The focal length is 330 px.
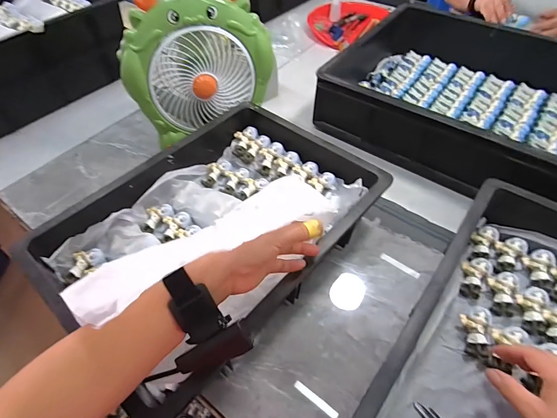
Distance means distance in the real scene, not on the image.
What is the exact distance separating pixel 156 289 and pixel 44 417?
0.359 ft

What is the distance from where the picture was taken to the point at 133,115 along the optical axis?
0.748 m

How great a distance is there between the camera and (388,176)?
50.4cm

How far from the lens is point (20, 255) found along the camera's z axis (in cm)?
38.8

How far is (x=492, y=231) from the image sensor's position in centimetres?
51.8

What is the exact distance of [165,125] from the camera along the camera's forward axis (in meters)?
0.590

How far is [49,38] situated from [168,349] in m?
0.703

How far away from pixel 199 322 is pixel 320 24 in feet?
3.110

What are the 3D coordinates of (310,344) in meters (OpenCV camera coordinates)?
(0.041, 0.178, 0.430)

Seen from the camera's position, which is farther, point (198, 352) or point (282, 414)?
point (282, 414)

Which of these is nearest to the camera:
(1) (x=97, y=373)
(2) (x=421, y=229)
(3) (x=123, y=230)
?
(1) (x=97, y=373)

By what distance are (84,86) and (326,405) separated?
0.845 m

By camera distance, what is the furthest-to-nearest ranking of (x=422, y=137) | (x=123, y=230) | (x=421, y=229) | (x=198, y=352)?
(x=422, y=137)
(x=421, y=229)
(x=123, y=230)
(x=198, y=352)

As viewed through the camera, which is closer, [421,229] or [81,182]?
[421,229]

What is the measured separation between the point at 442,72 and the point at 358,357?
2.244 ft

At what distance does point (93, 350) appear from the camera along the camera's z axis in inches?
9.27

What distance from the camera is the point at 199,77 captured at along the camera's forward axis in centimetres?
55.0

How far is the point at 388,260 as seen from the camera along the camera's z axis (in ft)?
1.688

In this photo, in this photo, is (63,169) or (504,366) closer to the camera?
(504,366)

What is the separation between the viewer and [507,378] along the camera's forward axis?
34.4 cm

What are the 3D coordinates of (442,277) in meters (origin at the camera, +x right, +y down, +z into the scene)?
(0.189, 0.080, 0.392)

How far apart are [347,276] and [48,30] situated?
0.737 meters

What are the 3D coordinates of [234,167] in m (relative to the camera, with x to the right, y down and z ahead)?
(-0.080, -0.073, 0.591)
